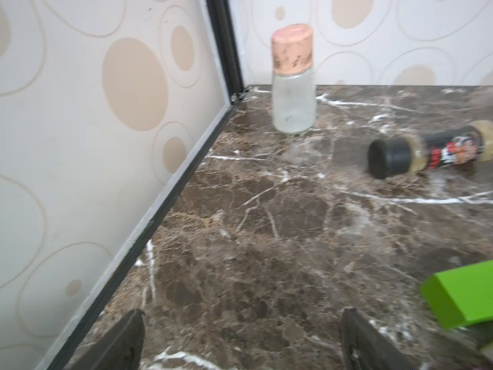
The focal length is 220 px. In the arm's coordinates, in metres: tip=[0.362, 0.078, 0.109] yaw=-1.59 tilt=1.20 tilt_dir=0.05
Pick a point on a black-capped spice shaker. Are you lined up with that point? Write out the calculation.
Black-capped spice shaker: pixel (433, 153)
Where the gripper would land if it went straight down: (266, 358)
Offset right in the picture ~ 0.179 m
Offset up in the picture ~ 0.145 m
Picture right, in the arm's axes = (cos(yaw), sin(yaw)) = (cos(-1.59), sin(-1.59)) = (-0.019, -1.000)
Picture up, in the arm's axes = (-sin(yaw), cos(yaw)) = (1.000, -0.019)
Move = offset right * picture right + offset up * picture up = 0.179 * (-0.019, -1.000) + 0.145 * (1.000, -0.019) = (0.142, -0.182) m
New position = tip + move = (0.362, 0.078) + (0.142, -0.182) = (0.504, -0.104) m
Distance to move = sqrt(0.142**2 + (-0.182)**2) = 0.231 m
Lined up (within 0.02 m)? 0.231 >= 0.02, so no
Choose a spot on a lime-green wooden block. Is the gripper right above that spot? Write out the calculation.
Lime-green wooden block: pixel (490, 293)
Where the gripper would land if it went straight down: (266, 358)
Offset right in the picture ~ 0.151 m
Offset up in the picture ~ 0.024 m
Picture right, in the arm's axes = (cos(yaw), sin(yaw)) = (cos(-1.59), sin(-1.59)) = (-0.019, -1.000)
Picture up, in the arm's axes = (-sin(yaw), cos(yaw)) = (1.000, -0.019)
Move = offset right * picture right + offset up * picture up = 0.151 * (-0.019, -1.000) + 0.024 * (1.000, -0.019) = (0.021, -0.151) m
New position = tip + move = (0.362, 0.078) + (0.021, -0.151) = (0.383, -0.073) m
Distance to move = sqrt(0.021**2 + (-0.151)**2) = 0.152 m
Lined up (within 0.02 m)? 0.152 >= 0.02, so no
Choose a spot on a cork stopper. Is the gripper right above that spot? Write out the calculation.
Cork stopper: pixel (293, 53)
Where the gripper would land if it went straight down: (266, 358)
Offset right in the picture ~ 0.063 m
Offset up in the picture ~ 0.254 m
Picture right, in the arm's axes = (cos(yaw), sin(yaw)) = (cos(-1.59), sin(-1.59)) = (-0.019, -1.000)
Picture up, in the arm's axes = (-sin(yaw), cos(yaw)) = (1.000, -0.019)
Move = offset right * picture right + offset up * picture up = 0.063 * (-0.019, -1.000) + 0.254 * (1.000, -0.019) = (0.253, -0.068) m
New position = tip + move = (0.362, 0.078) + (0.253, -0.068) = (0.615, 0.010) m
Distance to move = sqrt(0.253**2 + (-0.068)**2) = 0.262 m
Lined up (within 0.02 m)? 0.262 >= 0.02, so no
